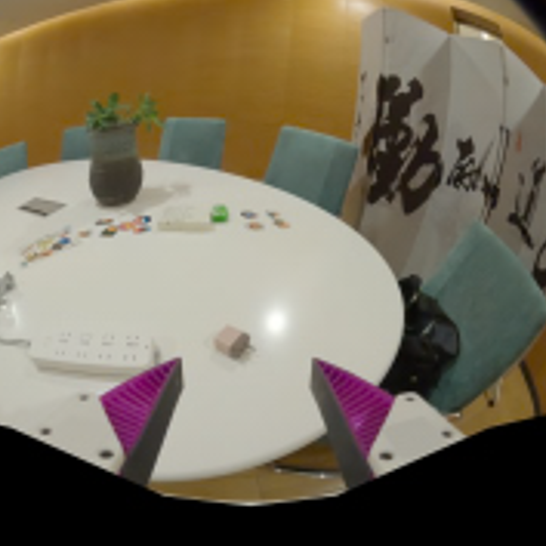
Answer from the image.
how about the point at (x=174, y=202), is it farther than 40 cm from the camera
Yes or no? -> yes
is the point at (x=411, y=202) behind the point at (x=402, y=100) depth-wise
Yes or no? -> yes
Estimate depth: the point at (x=396, y=285). Roughly is fine. -> 64 cm
Tell me if the point at (x=424, y=152) is beyond 90 cm from the camera. Yes or no? -> yes
I'd like the distance from the camera to the point at (x=115, y=380). Roughly is fine. -> 33 cm
what depth is the point at (x=328, y=115) at
Roughly is fine. -> 216 cm
